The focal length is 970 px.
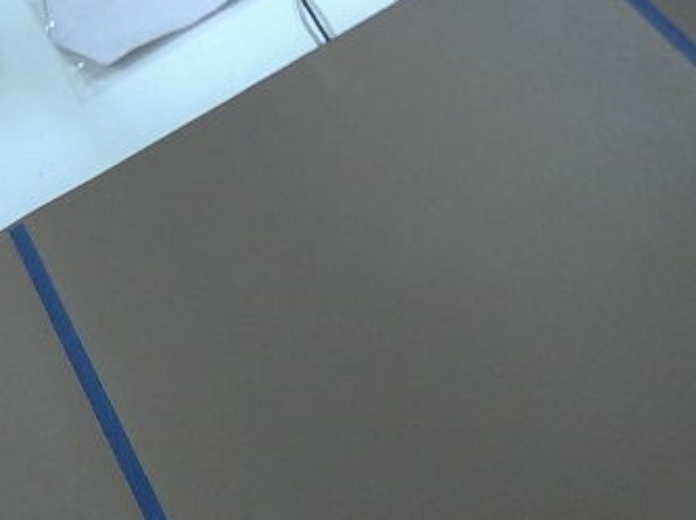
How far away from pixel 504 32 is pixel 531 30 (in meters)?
0.017

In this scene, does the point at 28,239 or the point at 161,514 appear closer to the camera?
the point at 161,514

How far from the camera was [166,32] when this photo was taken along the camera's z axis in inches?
30.50

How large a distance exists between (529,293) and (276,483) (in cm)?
16.8

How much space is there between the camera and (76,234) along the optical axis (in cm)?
59.0

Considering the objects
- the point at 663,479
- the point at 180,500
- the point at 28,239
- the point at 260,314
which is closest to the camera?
the point at 663,479

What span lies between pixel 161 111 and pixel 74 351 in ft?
0.825

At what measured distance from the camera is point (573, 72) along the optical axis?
0.588m

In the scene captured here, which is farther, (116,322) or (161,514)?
(116,322)

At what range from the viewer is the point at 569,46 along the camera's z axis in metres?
0.596

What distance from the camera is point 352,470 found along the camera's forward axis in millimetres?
506

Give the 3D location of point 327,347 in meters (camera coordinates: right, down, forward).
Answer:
(-0.011, 0.048, 0.536)

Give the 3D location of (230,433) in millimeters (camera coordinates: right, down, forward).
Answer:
(-62, 92, 524)

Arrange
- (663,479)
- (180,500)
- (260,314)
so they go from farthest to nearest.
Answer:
(260,314)
(180,500)
(663,479)

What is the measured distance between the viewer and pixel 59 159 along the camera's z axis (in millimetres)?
740

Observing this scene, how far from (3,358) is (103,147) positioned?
0.228m

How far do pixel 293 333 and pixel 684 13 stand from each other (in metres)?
0.313

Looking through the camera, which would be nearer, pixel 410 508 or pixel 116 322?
pixel 410 508

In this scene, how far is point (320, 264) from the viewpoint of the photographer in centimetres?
55.8

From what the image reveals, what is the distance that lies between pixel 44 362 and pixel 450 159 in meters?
0.260

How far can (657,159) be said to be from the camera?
1.818 feet

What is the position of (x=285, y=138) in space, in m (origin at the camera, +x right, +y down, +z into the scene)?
(-0.039, -0.075, 0.598)

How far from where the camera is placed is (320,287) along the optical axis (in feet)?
1.810
